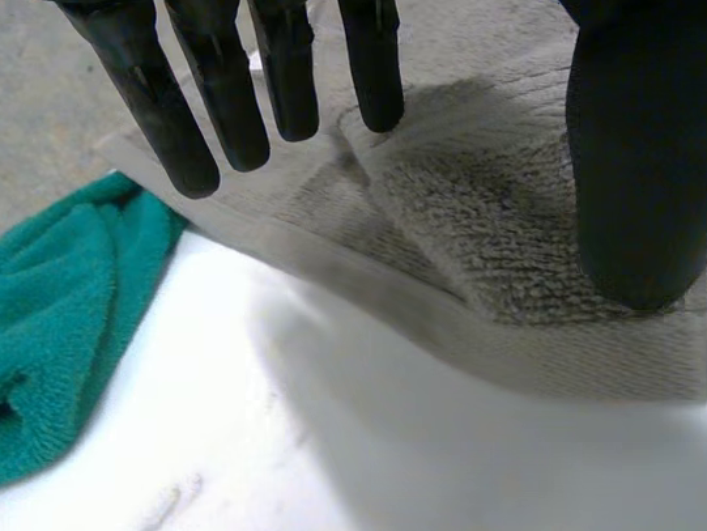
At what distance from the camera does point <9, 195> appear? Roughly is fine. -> 612mm.
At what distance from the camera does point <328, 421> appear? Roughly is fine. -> 151mm.
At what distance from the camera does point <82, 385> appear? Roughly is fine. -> 224mm.
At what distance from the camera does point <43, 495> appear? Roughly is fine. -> 208mm.
